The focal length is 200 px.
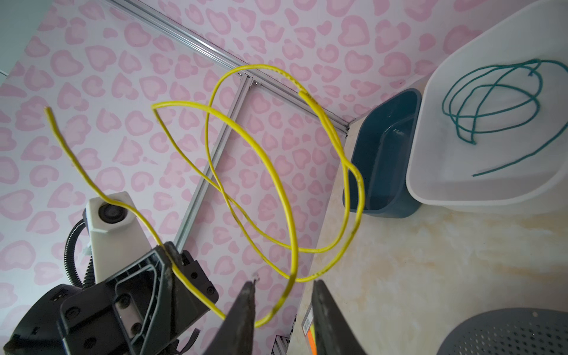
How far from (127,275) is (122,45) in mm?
728

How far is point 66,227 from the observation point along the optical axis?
1.732ft

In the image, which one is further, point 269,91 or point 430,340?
point 269,91

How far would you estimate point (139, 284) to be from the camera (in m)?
0.160

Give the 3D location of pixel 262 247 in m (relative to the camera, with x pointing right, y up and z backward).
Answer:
(-0.066, -0.216, -0.670)

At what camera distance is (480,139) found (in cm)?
29.8

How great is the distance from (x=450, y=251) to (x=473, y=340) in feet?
0.424

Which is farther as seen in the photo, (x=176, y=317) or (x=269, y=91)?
(x=269, y=91)

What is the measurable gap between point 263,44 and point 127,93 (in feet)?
1.404

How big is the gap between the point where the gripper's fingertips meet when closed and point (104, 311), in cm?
15.2

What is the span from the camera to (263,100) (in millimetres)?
713

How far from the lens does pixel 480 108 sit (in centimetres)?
31.1

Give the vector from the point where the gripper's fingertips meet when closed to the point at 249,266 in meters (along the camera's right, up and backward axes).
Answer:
(-0.108, -0.220, -0.558)

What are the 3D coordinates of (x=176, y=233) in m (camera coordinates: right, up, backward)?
(-0.319, -0.154, -0.600)

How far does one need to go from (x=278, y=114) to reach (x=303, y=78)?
5.76 inches

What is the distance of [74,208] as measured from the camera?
537mm

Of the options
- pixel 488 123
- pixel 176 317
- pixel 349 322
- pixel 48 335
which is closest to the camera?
pixel 176 317

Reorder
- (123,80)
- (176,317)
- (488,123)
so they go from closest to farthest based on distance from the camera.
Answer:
(176,317), (488,123), (123,80)

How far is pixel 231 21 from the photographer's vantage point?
1.795 feet

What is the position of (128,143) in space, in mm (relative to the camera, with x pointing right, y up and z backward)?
(-453, 96, -585)

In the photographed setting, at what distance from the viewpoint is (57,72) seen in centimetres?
55.0

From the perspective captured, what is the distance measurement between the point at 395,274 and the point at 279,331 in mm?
485

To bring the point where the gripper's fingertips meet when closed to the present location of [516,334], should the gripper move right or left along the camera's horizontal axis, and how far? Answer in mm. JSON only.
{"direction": "right", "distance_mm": 193}

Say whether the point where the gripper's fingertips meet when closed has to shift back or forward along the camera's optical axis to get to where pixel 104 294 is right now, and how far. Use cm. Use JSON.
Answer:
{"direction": "forward", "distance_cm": 5.9}

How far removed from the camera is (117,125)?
0.581m

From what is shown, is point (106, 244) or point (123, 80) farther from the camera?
point (123, 80)

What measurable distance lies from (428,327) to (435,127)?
0.951ft
